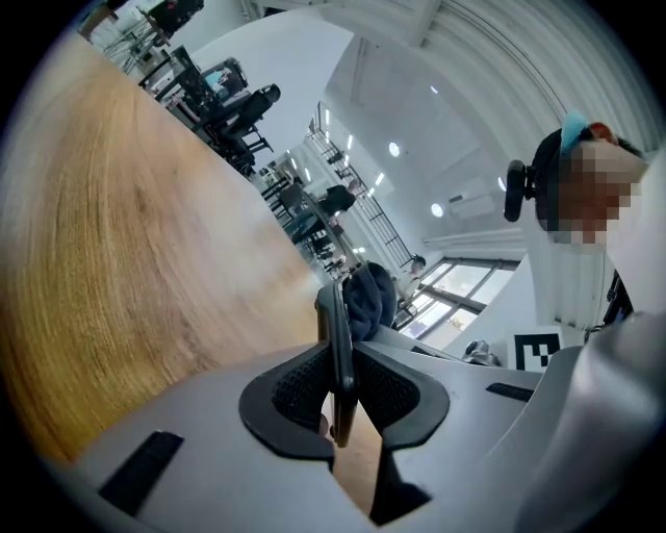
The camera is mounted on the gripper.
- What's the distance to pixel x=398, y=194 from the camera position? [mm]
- 5908 mm.
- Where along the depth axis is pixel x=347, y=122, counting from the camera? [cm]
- 503 cm.
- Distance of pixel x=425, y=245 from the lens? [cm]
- 618 cm.
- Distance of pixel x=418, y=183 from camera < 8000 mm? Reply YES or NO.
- YES.
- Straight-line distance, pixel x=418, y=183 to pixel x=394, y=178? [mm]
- 982 mm.
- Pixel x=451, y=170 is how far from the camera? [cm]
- 378 cm.
